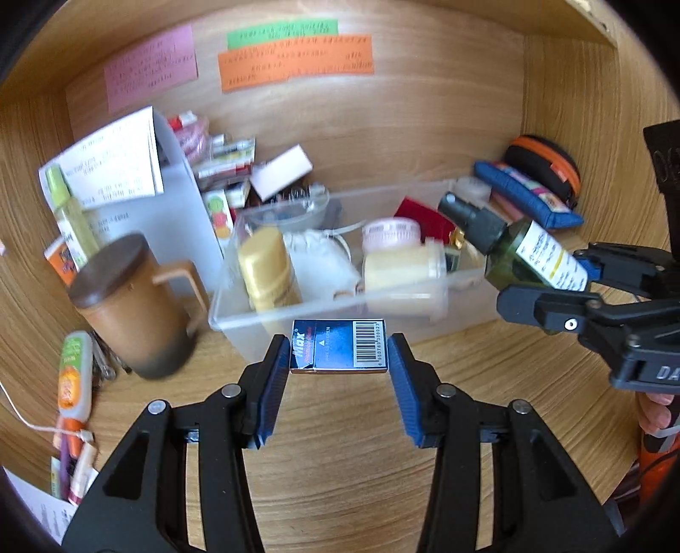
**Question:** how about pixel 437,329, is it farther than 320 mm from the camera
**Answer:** no

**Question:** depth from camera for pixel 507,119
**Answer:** 359 mm

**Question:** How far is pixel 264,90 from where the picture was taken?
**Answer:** 274 mm

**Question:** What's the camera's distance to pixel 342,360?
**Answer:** 118 mm

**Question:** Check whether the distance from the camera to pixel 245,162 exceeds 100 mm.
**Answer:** yes

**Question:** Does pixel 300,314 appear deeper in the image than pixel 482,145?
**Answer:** no

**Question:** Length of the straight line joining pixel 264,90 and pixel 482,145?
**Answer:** 384 mm

